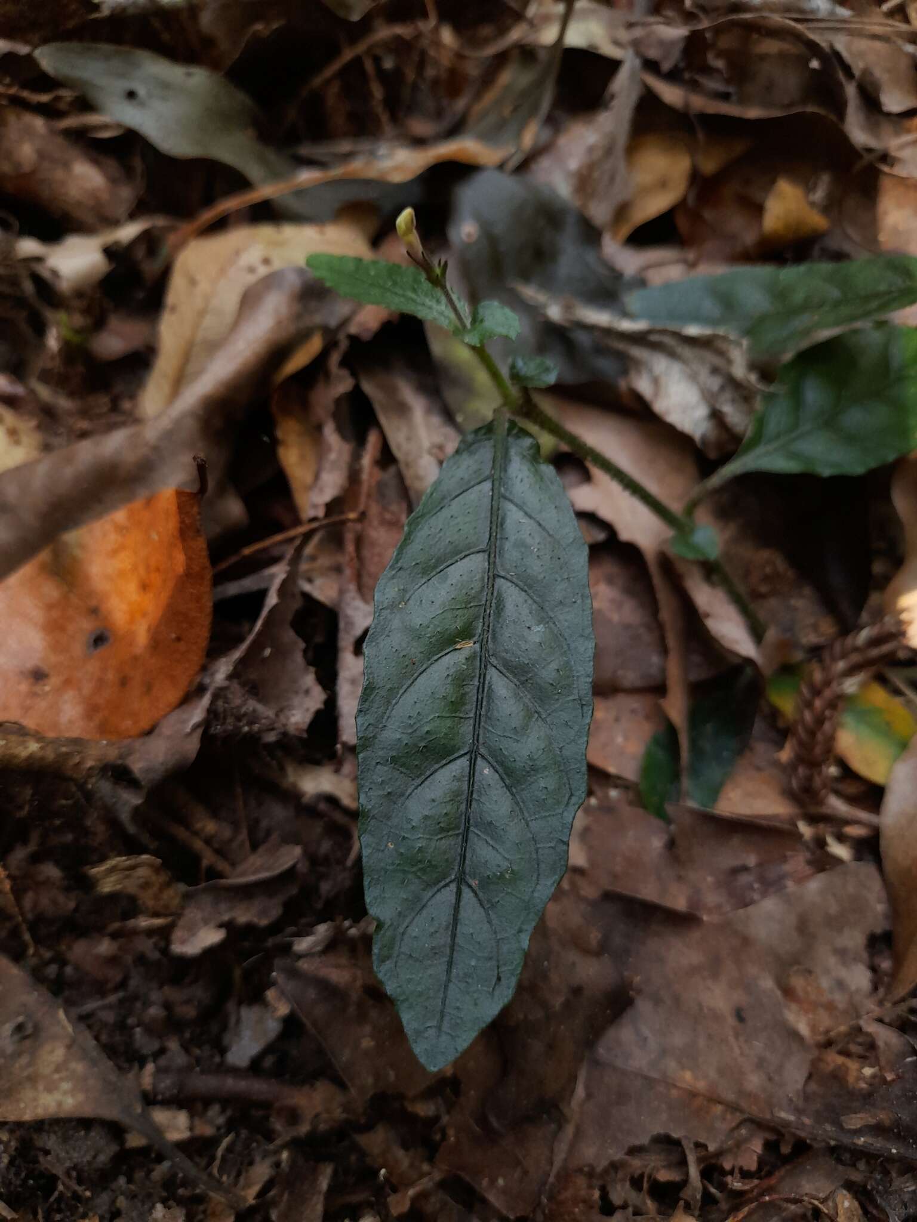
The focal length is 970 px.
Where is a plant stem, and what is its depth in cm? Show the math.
Pixel: (593, 454)
Edges: (421, 264), (762, 623)
Apparent span = sqrt((762 - 421)^2 + (623 - 264)^2) = 495 px
Real span ≈ 9.7 cm
Distance from the camera = focal length * real span / apparent span = 970 * 9.7 / 495 = 19.0 cm
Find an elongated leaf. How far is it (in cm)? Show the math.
Pixel: (474, 736)
Edges: (436, 1068), (504, 428)
Apparent span = sqrt((504 - 436)^2 + (1068 - 428)^2) = 644 px
Real span ≈ 10.5 cm
Distance from the camera = focal length * real span / apparent span = 970 * 10.5 / 644 = 15.8 cm
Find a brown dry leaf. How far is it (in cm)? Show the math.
Pixel: (731, 1014)
Edges: (570, 1156), (880, 882)
Apparent span = sqrt((880 - 570)^2 + (1156 - 882)^2) = 414 px
Real span ≈ 7.6 cm
Distance from the camera = focal length * real span / apparent span = 970 * 7.6 / 414 = 17.8 cm
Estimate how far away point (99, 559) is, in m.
0.191
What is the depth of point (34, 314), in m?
0.231
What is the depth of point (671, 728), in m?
0.204
